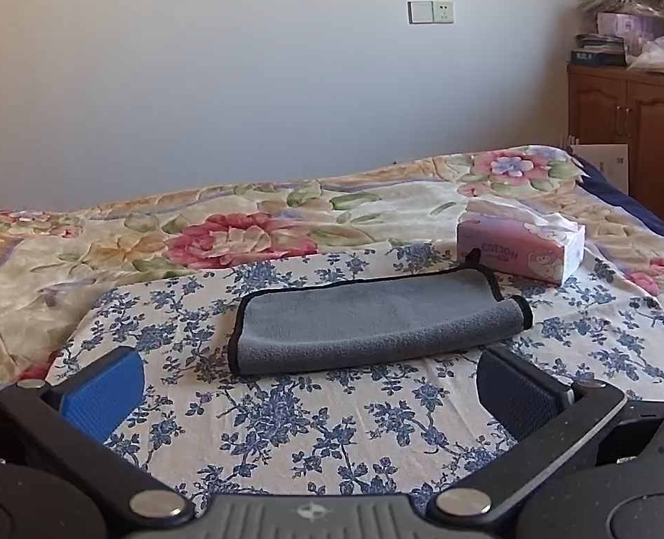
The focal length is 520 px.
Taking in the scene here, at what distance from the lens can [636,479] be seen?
0.204ft

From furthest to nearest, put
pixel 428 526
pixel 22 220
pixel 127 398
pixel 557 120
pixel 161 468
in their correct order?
pixel 557 120
pixel 22 220
pixel 161 468
pixel 127 398
pixel 428 526

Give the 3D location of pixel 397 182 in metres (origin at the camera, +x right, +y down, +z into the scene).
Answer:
(0.138, -0.180, 1.073)

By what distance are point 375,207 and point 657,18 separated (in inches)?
56.02

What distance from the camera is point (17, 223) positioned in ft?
3.10

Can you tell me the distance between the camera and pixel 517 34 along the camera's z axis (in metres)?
1.76

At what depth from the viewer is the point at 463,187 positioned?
105.4 cm

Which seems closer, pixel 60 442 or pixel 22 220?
pixel 60 442

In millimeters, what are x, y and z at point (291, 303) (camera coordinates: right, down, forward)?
(-46, 40, 593)

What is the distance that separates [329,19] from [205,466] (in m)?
1.66

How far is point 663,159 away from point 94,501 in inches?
68.86

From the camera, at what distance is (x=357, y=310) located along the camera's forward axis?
571 millimetres

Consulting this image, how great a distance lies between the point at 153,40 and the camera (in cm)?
161.3

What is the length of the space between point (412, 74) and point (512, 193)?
96.1 centimetres

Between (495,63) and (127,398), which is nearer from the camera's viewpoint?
(127,398)

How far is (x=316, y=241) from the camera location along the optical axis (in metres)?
0.87

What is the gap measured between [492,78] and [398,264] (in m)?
1.43

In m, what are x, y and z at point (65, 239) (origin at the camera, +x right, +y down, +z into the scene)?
(-0.514, -0.050, 0.908)

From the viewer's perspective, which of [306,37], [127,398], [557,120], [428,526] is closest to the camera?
[428,526]

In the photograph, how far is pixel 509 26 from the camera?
1.75 m

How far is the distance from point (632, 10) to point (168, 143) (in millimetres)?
1781

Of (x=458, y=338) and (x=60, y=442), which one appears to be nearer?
(x=60, y=442)

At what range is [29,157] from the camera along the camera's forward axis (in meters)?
1.70
